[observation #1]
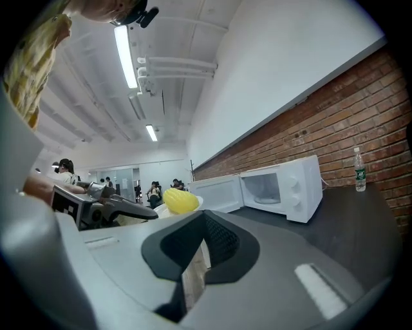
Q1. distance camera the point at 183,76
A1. Roughly 1.38m.

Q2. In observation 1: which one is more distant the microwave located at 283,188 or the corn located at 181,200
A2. The farther one is the microwave.

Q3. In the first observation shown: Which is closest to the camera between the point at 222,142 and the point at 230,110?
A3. The point at 230,110 is nearer the lens.

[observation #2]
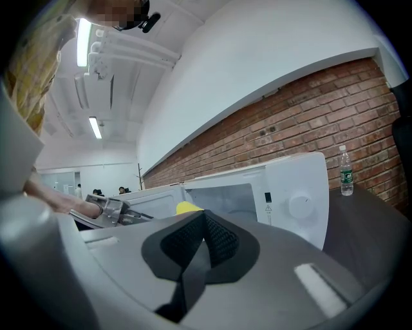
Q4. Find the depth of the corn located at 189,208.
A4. Somewhere near 0.22m.

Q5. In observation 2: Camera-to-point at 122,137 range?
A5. 3.20m or so.

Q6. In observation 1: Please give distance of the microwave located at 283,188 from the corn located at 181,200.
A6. About 0.42m.

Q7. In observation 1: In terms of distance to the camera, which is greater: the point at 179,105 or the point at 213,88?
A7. My answer is the point at 179,105.

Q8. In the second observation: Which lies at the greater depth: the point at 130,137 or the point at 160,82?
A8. The point at 130,137 lies farther out.

